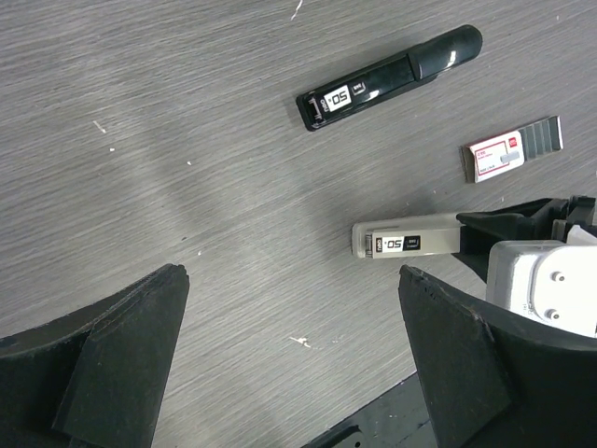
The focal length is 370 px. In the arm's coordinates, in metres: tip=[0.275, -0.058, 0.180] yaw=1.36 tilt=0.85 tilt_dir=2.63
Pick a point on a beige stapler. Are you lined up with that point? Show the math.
Beige stapler: at (406, 243)
Spot straight below the gripper: (228, 232)
Gap right in the image ≈ 0.150 m
Gap up in the image ≈ -0.011 m
Image right, in the arm's axes = (cos(yaw), sin(yaw)) = (cos(1.36), sin(1.36)) = (0.209, 0.978)
Image up, in the arm's axes = (-sin(yaw), cos(yaw)) = (-0.978, 0.209)
Move = gap right × image right + gap up × image up = 0.150 × (0.209, 0.978) + (-0.011) × (-0.978, 0.209) = (0.042, 0.144) m
Target = tip + move = (0.275, -0.058) + (0.042, 0.144) = (0.317, 0.086) m
Length of the move = √(0.042² + 0.144²) = 0.150 m
Lined up (within 0.02 m)? 0.150 ≥ 0.02, so no
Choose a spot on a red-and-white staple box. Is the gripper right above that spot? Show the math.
Red-and-white staple box: at (513, 150)
Spot straight below the gripper: (228, 232)
Gap right in the image ≈ 0.300 m
Gap up in the image ≈ 0.080 m
Image right, in the arm's axes = (cos(yaw), sin(yaw)) = (cos(1.36), sin(1.36)) = (0.209, 0.978)
Image up, in the arm's axes = (-sin(yaw), cos(yaw)) = (-0.978, 0.209)
Move = gap right × image right + gap up × image up = 0.300 × (0.209, 0.978) + 0.080 × (-0.978, 0.209) = (-0.016, 0.310) m
Target = tip + move = (0.275, -0.058) + (-0.016, 0.310) = (0.259, 0.252) m
Length of the move = √((-0.016)² + 0.310²) = 0.310 m
Lined up (within 0.02 m)? 0.310 ≥ 0.02, so no
